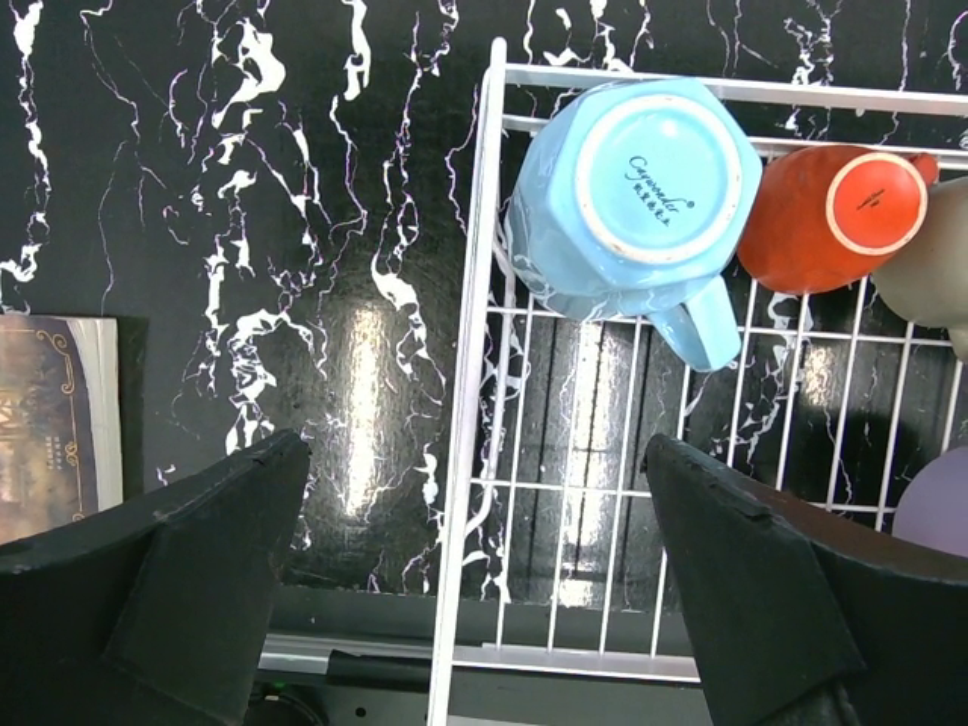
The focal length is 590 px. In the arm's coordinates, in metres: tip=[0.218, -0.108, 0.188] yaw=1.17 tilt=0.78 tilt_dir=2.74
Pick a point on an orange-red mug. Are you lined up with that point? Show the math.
Orange-red mug: pixel (838, 207)
Where the gripper would land if lowered vertically: (479, 419)
Gap right in the picture ≈ 0.134 m
Gap up in the picture ≈ 0.075 m
Picture right, in the arm's axes = (cos(yaw), sin(yaw)) = (cos(1.17), sin(1.17)) = (0.390, 0.921)
Picture up, in the arm's axes = (-sin(yaw), cos(yaw)) = (-0.921, 0.390)
Move = gap right × picture right + gap up × picture up = 0.134 × (0.390, 0.921) + 0.075 × (-0.921, 0.390) = (-0.017, 0.153) m
New position = tip + move = (0.218, -0.108) + (-0.017, 0.153) = (0.201, 0.045) m
Distance to move = √((-0.017)² + 0.153²) = 0.154 m
Lined up (within 0.02 m)? 0.154 ≥ 0.02, so no
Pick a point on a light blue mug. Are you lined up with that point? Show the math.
Light blue mug: pixel (637, 185)
Where the gripper would land if lowered vertically: (479, 419)
Gap right in the picture ≈ 0.044 m
Gap up in the picture ≈ 0.070 m
Picture right, in the arm's axes = (cos(yaw), sin(yaw)) = (cos(1.17), sin(1.17)) = (0.390, 0.921)
Picture up, in the arm's axes = (-sin(yaw), cos(yaw)) = (-0.921, 0.390)
Move = gap right × picture right + gap up × picture up = 0.044 × (0.390, 0.921) + 0.070 × (-0.921, 0.390) = (-0.047, 0.068) m
New position = tip + move = (0.218, -0.108) + (-0.047, 0.068) = (0.171, -0.040) m
Distance to move = √((-0.047)² + 0.068²) = 0.083 m
Lined up (within 0.02 m)? 0.083 ≥ 0.02, so no
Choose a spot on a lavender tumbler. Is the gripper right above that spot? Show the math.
Lavender tumbler: pixel (932, 507)
Where the gripper would land if lowered vertically: (479, 419)
Gap right in the picture ≈ 0.226 m
Gap up in the picture ≈ -0.059 m
Picture right, in the arm's axes = (cos(yaw), sin(yaw)) = (cos(1.17), sin(1.17)) = (0.390, 0.921)
Picture up, in the arm's axes = (-sin(yaw), cos(yaw)) = (-0.921, 0.390)
Move = gap right × picture right + gap up × picture up = 0.226 × (0.390, 0.921) + (-0.059) × (-0.921, 0.390) = (0.142, 0.185) m
New position = tip + move = (0.218, -0.108) + (0.142, 0.185) = (0.360, 0.077) m
Distance to move = √(0.142² + 0.185²) = 0.233 m
Lined up (within 0.02 m)? 0.233 ≥ 0.02, so no
